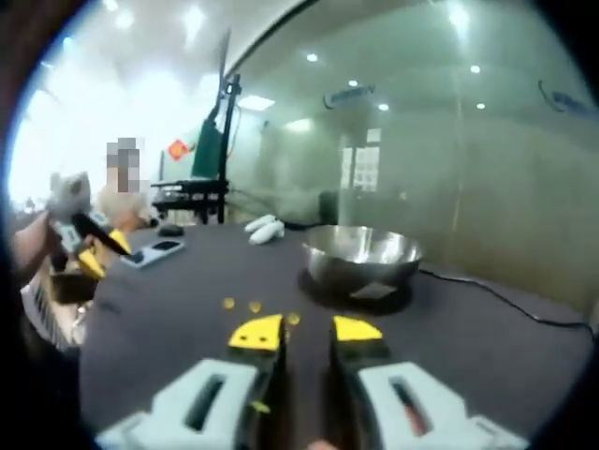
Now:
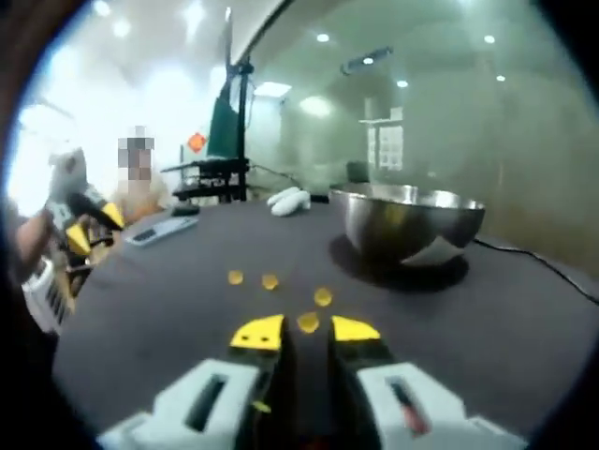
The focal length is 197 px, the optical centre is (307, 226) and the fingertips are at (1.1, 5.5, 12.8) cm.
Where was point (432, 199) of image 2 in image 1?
[384, 244]
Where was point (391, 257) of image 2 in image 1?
[342, 292]
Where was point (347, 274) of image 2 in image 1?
[312, 300]
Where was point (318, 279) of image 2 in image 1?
[289, 304]
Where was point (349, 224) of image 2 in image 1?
[311, 267]
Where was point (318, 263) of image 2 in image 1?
[289, 291]
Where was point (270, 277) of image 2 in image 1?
[255, 302]
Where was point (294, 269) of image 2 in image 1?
[270, 295]
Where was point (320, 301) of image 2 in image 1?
[291, 321]
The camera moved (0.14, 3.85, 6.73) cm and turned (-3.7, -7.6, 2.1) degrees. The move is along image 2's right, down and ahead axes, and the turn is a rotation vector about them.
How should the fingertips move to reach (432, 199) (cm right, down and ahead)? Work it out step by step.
Same point in image 1: (384, 244)
Lens distortion: too large to triangulate
Depth: about 26.1 cm
Right of the camera: about 19.5 cm
Down from the camera: about -4.2 cm
From the fingertips = (right, down, depth) - fingertips = (19.5, -4.2, 26.1) - (1.1, 5.5, 12.8) = (18.4, -9.7, 13.3) cm
Between the fingers? no
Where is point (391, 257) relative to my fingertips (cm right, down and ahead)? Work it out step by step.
Same point in image 1: (342, 292)
Lens distortion: too large to triangulate
Depth: about 17.2 cm
Right of the camera: about 7.9 cm
Down from the camera: about 2.9 cm
From the fingertips = (right, down, depth) - fingertips = (7.9, 2.9, 17.2) - (1.1, 5.5, 12.8) = (6.8, -2.6, 4.4) cm
Between the fingers? no
